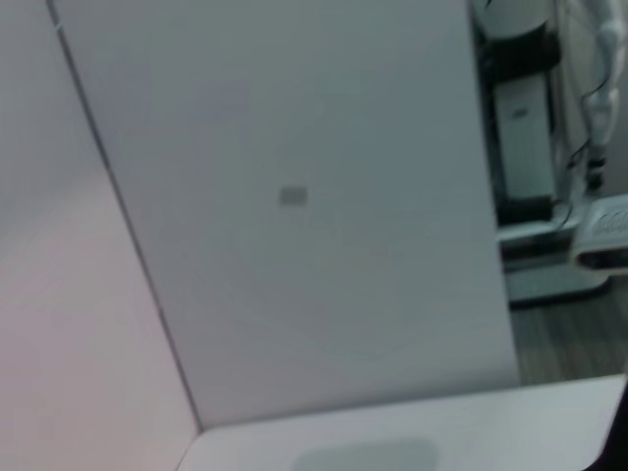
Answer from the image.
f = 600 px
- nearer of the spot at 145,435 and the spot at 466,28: the spot at 466,28
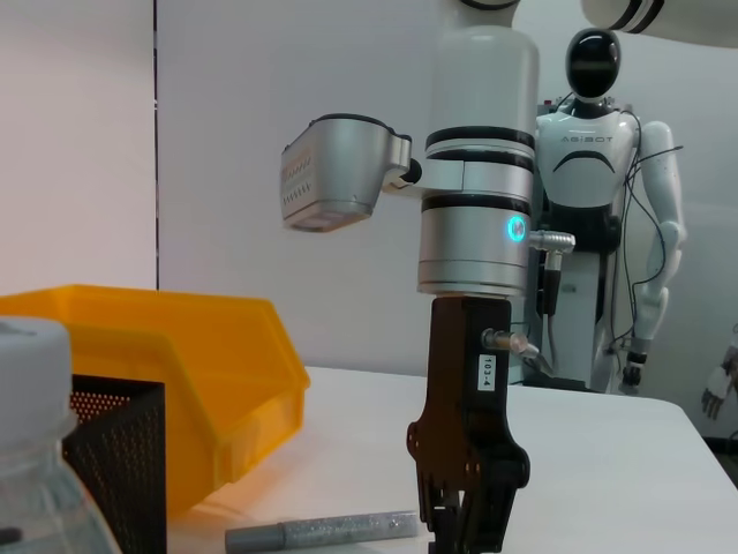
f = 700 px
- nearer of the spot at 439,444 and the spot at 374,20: the spot at 439,444
